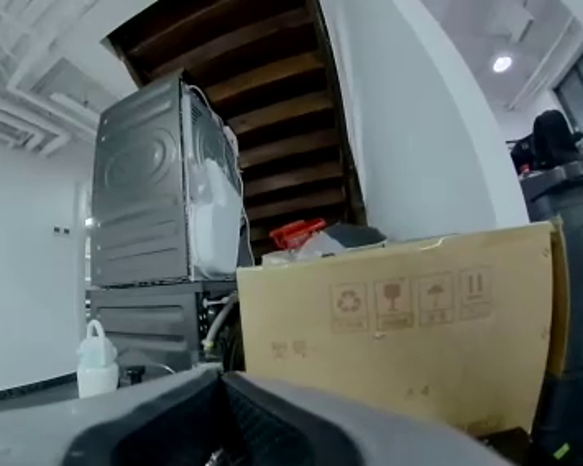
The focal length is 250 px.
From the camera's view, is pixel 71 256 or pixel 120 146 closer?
pixel 120 146

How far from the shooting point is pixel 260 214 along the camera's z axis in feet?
8.067

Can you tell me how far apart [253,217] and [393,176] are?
57.44 inches

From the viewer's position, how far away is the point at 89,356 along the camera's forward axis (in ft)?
1.056

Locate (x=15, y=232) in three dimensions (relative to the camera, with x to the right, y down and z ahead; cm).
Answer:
(-230.2, -5.2, 127.4)

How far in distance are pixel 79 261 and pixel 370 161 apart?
2.815 meters

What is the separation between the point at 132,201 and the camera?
0.764 metres

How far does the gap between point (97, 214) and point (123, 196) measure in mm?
159

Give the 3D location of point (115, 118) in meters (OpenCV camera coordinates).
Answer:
(-0.739, -0.531, 0.861)

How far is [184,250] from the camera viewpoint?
701mm

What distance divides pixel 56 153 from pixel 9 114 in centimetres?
73.9

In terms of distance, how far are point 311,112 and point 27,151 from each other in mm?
2572

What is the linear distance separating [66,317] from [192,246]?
2.147 metres

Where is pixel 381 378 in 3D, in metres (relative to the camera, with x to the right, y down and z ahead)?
(0.140, 0.204, 0.334)

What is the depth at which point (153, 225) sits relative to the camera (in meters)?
0.732

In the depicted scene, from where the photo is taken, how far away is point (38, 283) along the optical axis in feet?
4.675

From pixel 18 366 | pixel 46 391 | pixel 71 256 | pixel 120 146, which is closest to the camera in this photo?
pixel 120 146

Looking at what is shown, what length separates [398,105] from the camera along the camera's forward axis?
102.4cm

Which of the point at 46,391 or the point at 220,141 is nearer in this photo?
the point at 220,141

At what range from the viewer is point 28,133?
1306 millimetres

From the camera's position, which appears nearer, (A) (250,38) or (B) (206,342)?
(B) (206,342)

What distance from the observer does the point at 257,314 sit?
371mm

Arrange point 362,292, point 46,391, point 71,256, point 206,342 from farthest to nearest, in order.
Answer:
1. point 71,256
2. point 46,391
3. point 206,342
4. point 362,292
